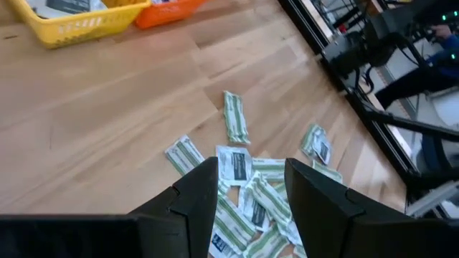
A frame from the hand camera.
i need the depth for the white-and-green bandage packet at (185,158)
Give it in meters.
0.275
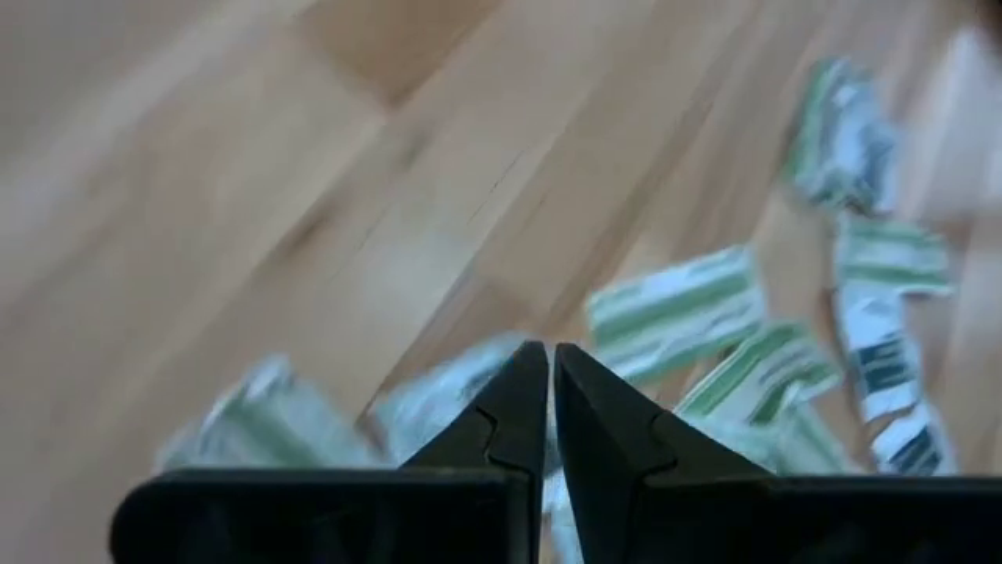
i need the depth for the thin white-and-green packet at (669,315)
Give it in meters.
0.178
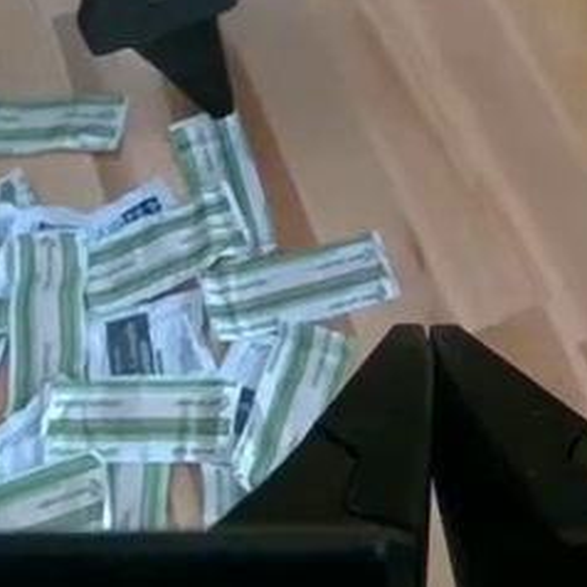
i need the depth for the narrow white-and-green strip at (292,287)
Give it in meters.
0.368
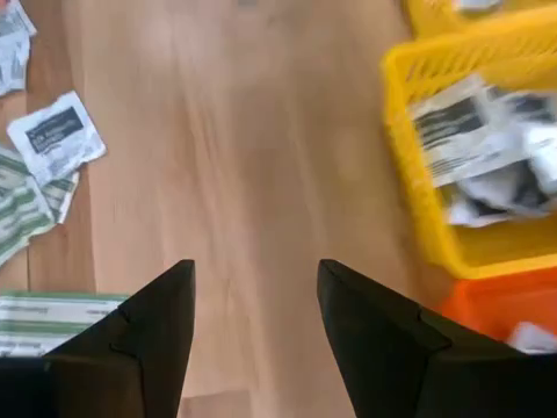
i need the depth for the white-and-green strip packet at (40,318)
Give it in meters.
0.223
